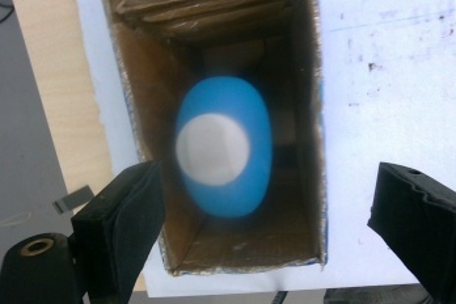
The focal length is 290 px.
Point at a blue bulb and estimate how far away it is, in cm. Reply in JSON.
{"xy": [223, 129], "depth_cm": 12.1}
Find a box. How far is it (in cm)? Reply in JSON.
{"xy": [185, 42], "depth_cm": 23.9}
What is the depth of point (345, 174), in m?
0.316
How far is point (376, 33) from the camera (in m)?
0.281
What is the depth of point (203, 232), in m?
0.226
